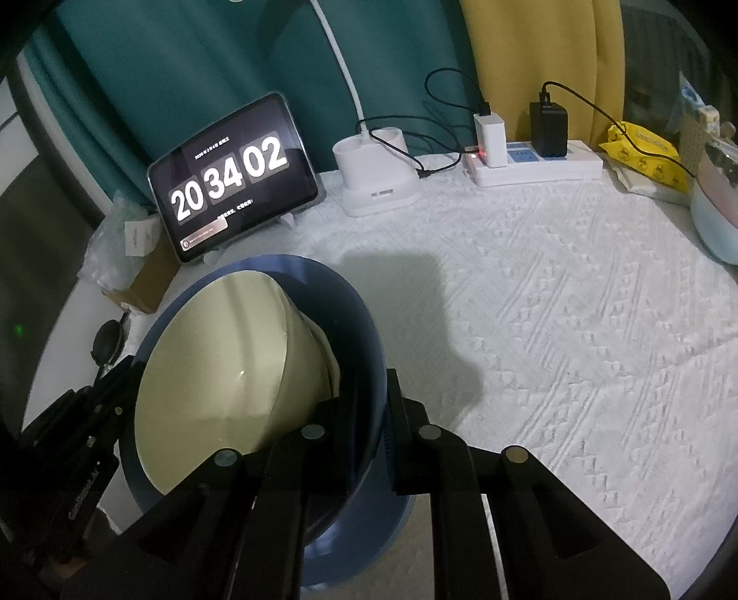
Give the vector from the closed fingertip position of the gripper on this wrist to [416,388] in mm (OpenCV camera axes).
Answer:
(35, 25, 63)

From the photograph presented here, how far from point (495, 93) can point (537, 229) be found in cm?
19.0

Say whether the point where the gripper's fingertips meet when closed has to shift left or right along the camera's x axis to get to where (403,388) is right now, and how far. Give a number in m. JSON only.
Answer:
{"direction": "right", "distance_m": 0.026}

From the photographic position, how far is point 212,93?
0.997 feet

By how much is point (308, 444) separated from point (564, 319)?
20.6cm

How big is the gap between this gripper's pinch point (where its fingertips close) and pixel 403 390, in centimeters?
7.4

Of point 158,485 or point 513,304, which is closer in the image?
point 158,485

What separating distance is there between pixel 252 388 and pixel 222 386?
0.067ft

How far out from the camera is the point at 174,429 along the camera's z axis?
0.122 metres

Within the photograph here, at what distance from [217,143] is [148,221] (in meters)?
0.149

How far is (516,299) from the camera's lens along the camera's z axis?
8.18 inches

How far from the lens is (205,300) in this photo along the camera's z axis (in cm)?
14.5

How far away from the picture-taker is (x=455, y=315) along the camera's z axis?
0.218 m

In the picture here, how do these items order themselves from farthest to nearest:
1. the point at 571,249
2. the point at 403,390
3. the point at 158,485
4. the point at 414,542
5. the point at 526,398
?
the point at 571,249, the point at 403,390, the point at 526,398, the point at 414,542, the point at 158,485

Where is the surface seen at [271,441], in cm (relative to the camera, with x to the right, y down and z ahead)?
(-3.0, 4.4, 7.9)

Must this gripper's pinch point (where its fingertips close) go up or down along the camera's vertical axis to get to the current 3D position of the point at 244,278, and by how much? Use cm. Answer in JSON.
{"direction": "up", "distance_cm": 4.8}

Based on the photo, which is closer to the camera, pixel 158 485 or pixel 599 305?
pixel 158 485

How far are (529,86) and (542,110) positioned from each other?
5.3 cm

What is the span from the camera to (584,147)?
0.260 m

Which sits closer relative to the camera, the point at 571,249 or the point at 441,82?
the point at 571,249

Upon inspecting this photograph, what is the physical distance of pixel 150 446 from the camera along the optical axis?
3.96 inches

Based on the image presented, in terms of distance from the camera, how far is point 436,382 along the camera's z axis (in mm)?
190

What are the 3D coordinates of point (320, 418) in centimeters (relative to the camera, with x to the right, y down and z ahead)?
(-1.5, 3.9, 8.8)

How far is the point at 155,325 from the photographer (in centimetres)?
15.0

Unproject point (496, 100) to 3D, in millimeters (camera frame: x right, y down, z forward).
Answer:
(166, -256, 267)

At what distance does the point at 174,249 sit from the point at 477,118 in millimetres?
460

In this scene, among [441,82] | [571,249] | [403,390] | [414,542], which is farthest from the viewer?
[441,82]
